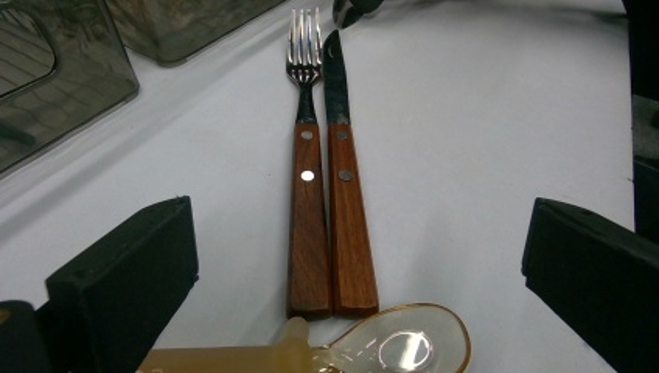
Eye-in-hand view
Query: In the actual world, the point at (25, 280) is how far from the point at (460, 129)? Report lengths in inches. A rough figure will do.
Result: 9 inches
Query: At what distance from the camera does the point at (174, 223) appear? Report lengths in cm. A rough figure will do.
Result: 7 centimetres
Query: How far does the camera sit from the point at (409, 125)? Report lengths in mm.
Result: 198 millimetres
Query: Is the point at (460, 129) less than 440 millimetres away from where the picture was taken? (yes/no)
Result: yes
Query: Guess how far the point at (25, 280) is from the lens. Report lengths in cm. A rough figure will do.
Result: 12 centimetres
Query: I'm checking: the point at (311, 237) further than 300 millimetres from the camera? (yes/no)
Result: no
